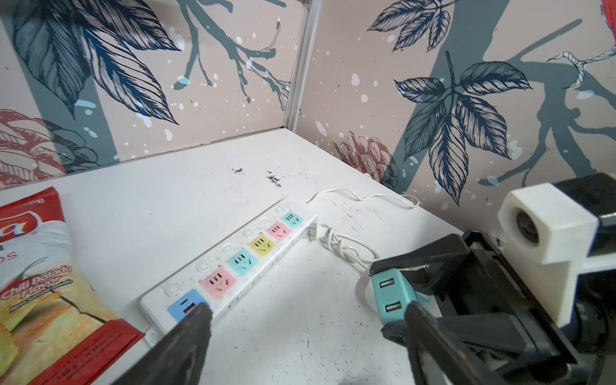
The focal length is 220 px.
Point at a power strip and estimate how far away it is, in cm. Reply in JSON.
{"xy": [221, 276], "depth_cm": 29.5}
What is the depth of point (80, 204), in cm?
36.4
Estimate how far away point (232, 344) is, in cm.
26.4
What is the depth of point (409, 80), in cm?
59.0
